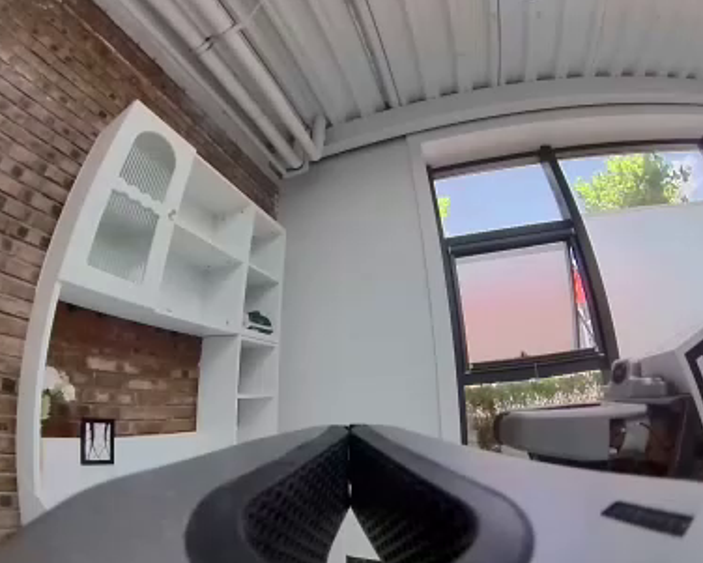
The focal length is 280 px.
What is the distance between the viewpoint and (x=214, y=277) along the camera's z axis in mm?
1275

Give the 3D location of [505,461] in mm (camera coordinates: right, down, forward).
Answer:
(43, 50, 65)

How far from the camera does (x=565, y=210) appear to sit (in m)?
1.676

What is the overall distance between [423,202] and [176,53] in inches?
65.81

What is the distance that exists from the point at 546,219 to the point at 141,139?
7.704 feet

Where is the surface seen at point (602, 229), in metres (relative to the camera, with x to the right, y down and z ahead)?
(1.769, -0.366, 1.585)

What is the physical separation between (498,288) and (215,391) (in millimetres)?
1755

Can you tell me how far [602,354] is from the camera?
1326 millimetres

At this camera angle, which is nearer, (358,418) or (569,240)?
(358,418)

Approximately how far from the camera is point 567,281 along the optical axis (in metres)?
1.628

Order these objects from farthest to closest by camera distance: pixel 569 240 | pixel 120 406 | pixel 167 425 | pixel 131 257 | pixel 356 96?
pixel 356 96, pixel 569 240, pixel 167 425, pixel 120 406, pixel 131 257

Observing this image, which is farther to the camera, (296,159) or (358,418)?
(296,159)

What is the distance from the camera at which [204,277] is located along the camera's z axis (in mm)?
1290

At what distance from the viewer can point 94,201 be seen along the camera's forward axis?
603 mm

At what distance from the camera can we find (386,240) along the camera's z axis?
69.10 inches

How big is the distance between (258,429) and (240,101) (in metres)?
1.802

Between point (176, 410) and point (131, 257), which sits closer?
point (131, 257)

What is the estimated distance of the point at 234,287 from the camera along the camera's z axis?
1.214 m

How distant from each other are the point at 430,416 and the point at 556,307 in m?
1.100

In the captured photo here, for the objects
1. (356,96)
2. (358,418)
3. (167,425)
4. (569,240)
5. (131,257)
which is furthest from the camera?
(356,96)

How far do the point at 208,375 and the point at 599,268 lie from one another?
90.16 inches

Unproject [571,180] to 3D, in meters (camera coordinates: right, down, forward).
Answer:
(1.675, -0.767, 1.766)

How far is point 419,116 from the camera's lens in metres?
1.865
